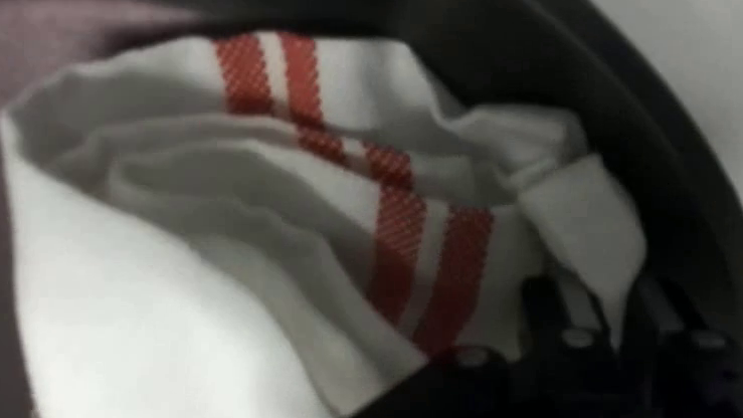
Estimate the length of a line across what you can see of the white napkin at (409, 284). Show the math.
Actual span ~ 13.0 cm
Edges: (21, 331), (644, 256)
Span in the image = sqrt((644 - 21)**2 + (331 - 256)**2) = 627 px
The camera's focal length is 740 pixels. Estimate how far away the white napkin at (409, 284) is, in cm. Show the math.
Depth = focal length * actual span / span in the image = 740 * 13.0 / 627 = 15.3 cm
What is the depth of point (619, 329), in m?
0.152
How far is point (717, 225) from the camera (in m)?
0.156
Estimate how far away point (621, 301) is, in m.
0.155
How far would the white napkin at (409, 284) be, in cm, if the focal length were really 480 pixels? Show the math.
Depth = focal length * actual span / span in the image = 480 * 13.0 / 627 = 10.0 cm
